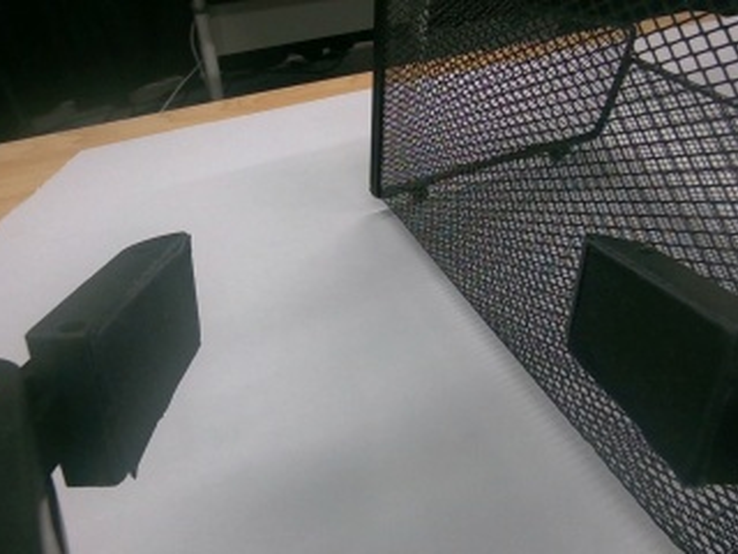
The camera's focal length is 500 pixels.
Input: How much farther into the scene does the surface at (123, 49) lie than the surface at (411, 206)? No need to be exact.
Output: About 1403 mm.
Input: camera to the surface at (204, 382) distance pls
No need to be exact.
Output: About 207 mm.
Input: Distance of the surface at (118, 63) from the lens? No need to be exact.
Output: About 1709 mm.
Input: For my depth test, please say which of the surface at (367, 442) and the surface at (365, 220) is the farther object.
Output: The surface at (365, 220).
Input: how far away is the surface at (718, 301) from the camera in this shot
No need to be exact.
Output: About 79 mm.
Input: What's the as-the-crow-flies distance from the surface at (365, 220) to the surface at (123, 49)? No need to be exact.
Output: About 1802 mm.
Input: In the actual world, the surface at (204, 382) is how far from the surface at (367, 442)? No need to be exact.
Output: About 73 mm.
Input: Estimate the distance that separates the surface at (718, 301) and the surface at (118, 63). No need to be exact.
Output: About 2021 mm.
